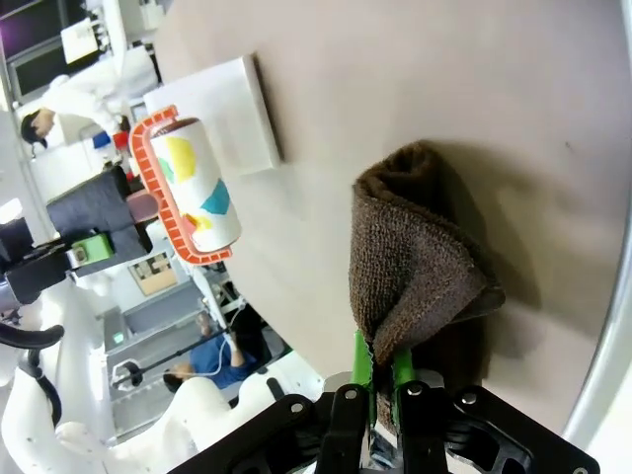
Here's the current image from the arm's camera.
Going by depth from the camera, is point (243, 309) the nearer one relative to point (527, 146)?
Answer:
no
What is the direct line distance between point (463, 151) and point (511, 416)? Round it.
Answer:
12 cm
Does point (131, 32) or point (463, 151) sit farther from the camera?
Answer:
point (131, 32)
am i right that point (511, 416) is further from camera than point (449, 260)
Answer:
no
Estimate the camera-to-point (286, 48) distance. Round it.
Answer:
24 cm
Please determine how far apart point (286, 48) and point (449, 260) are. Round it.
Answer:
21 cm
